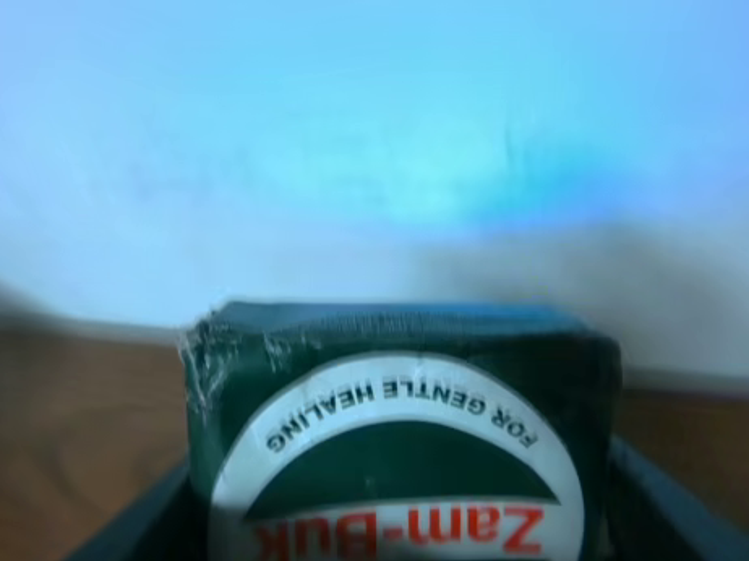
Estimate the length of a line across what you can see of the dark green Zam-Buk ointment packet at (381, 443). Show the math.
Physical size ≈ 5.8 cm
Edge pixels: (190, 443), (607, 443)
Apparent size = 607 - 190 = 417 px
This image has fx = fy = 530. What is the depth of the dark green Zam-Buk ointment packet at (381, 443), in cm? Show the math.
Depth = focal length * physical size / apparent size = 530 * 5.8 / 417 = 7.4 cm
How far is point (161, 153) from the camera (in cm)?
25.8
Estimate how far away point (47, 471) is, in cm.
35.1
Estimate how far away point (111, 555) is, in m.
0.057
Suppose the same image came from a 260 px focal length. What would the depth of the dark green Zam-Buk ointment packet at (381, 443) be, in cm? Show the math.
Depth = focal length * physical size / apparent size = 260 * 5.8 / 417 = 3.6 cm
